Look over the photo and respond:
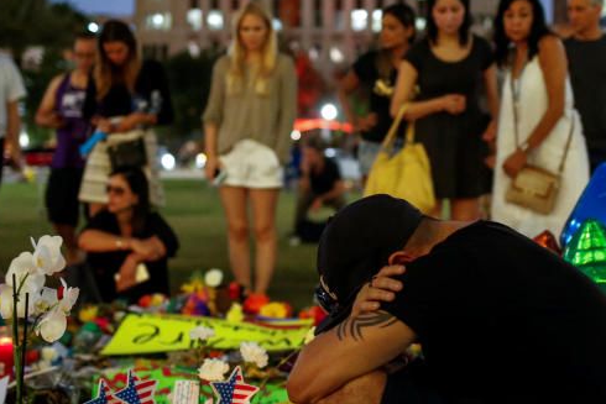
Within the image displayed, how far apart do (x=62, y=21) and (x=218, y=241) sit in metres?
49.3

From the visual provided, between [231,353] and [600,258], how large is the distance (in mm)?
2797

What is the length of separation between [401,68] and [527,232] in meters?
1.33

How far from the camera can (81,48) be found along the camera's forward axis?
9852 mm

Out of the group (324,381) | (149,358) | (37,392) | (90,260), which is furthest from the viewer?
(90,260)

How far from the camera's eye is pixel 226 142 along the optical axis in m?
8.51

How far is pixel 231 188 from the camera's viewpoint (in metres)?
8.47

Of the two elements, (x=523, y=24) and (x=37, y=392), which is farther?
(x=523, y=24)

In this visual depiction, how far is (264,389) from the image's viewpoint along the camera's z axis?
17.1ft

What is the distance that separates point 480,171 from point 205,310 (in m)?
1.79

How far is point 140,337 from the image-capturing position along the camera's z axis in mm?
6636

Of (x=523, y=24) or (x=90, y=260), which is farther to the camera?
(x=90, y=260)

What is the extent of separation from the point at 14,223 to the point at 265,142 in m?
9.53

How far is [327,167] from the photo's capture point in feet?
55.2

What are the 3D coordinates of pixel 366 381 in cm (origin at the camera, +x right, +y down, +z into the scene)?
(15, 41, 302)

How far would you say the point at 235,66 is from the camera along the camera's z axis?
8494 mm

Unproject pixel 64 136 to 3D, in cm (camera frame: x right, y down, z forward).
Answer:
(-175, -48, 951)

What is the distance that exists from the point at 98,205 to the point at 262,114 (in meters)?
1.30

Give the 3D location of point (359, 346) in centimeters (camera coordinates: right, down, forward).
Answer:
(13, 33, 296)

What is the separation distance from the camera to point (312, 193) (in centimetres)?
1578

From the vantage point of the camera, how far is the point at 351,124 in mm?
9184

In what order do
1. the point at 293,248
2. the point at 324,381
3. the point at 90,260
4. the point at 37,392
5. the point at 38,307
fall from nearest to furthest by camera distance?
the point at 324,381
the point at 38,307
the point at 37,392
the point at 90,260
the point at 293,248

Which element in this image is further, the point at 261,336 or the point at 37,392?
the point at 261,336
